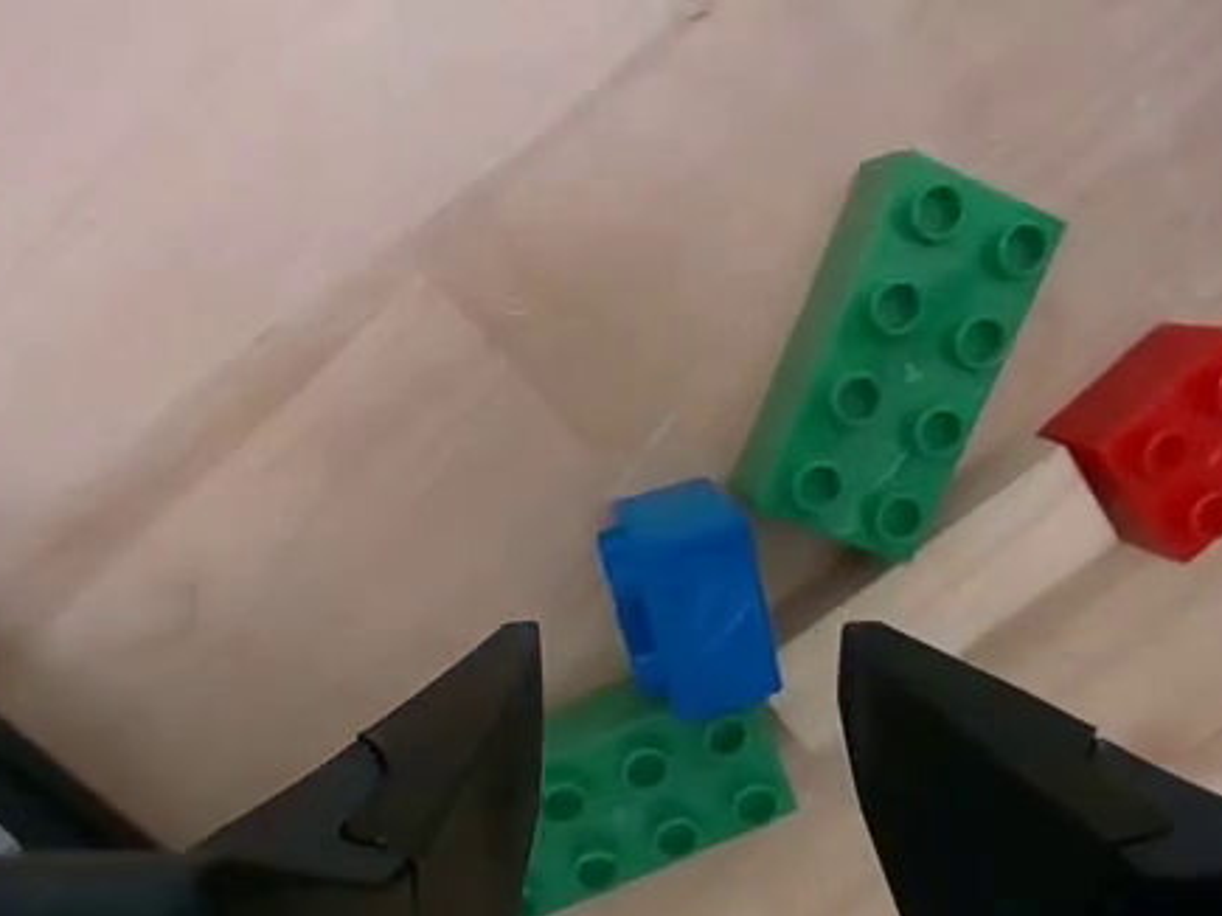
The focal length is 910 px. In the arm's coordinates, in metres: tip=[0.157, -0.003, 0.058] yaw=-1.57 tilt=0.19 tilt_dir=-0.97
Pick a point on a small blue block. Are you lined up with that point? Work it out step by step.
Small blue block: at (692, 597)
Where the gripper would land: (621, 571)
Error right in the image ≈ 0.011 m
Error up in the image ≈ -0.004 m
Image right, in the arm's axes = (cos(yaw), sin(yaw)) = (cos(-1.57), sin(-1.57)) = (0.001, -1.000)
Image up, in the arm's axes = (-sin(yaw), cos(yaw)) = (1.000, 0.001)
Move = error right × image right + error up × image up = 0.011 × (0.001, -1.000) + (-0.004) × (1.000, 0.001) = (-0.004, -0.011) m
Target = tip + move = (0.157, -0.003) + (-0.004, -0.011) = (0.153, -0.014) m
Distance to move = √((-0.004)² + (-0.011)²) = 0.012 m
Lined up (within 0.02 m)? 0.012 < 0.02, so yes
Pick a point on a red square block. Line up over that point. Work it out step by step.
Red square block: at (1178, 436)
Where the gripper would land: (621, 571)
Error right in the image ≈ 0.103 m
Error up in the image ≈ 0.019 m
Image right, in the arm's axes = (cos(yaw), sin(yaw)) = (cos(-1.57), sin(-1.57)) = (0.001, -1.000)
Image up, in the arm's axes = (-sin(yaw), cos(yaw)) = (1.000, 0.001)
Move = error right × image right + error up × image up = 0.103 × (0.001, -1.000) + 0.019 × (1.000, 0.001) = (0.019, -0.103) m
Target = tip + move = (0.157, -0.003) + (0.019, -0.103) = (0.176, -0.106) m
Distance to move = √(0.019² + (-0.103)²) = 0.105 m
Lined up before moving (within 0.02 m)? 0.105 ≥ 0.02, so no
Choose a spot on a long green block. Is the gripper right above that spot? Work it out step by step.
Long green block: at (903, 355)
Where the gripper would land: (621, 571)
Error right in the image ≈ 0.049 m
Error up in the image ≈ 0.034 m
Image right, in the arm's axes = (cos(yaw), sin(yaw)) = (cos(-1.57), sin(-1.57)) = (0.001, -1.000)
Image up, in the arm's axes = (-sin(yaw), cos(yaw)) = (1.000, 0.001)
Move = error right × image right + error up × image up = 0.049 × (0.001, -1.000) + 0.034 × (1.000, 0.001) = (0.034, -0.049) m
Target = tip + move = (0.157, -0.003) + (0.034, -0.049) = (0.191, -0.052) m
Distance to move = √(0.034² + (-0.049)²) = 0.060 m
Lined up (within 0.02 m)? 0.060 ≥ 0.02, so no
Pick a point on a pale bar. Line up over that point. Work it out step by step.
Pale bar: at (970, 563)
Where the gripper would land: (621, 571)
Error right in the image ≈ 0.068 m
Error up in the image ≈ -0.005 m
Image right, in the arm's axes = (cos(yaw), sin(yaw)) = (cos(-1.57), sin(-1.57)) = (0.001, -1.000)
Image up, in the arm's axes = (-sin(yaw), cos(yaw)) = (1.000, 0.001)
Move = error right × image right + error up × image up = 0.068 × (0.001, -1.000) + (-0.005) × (1.000, 0.001) = (-0.005, -0.068) m
Target = tip + move = (0.157, -0.003) + (-0.005, -0.068) = (0.152, -0.071) m
Distance to move = √((-0.005)² + (-0.068)²) = 0.068 m
Lined up before moving (within 0.02 m)? 0.068 ≥ 0.02, so no
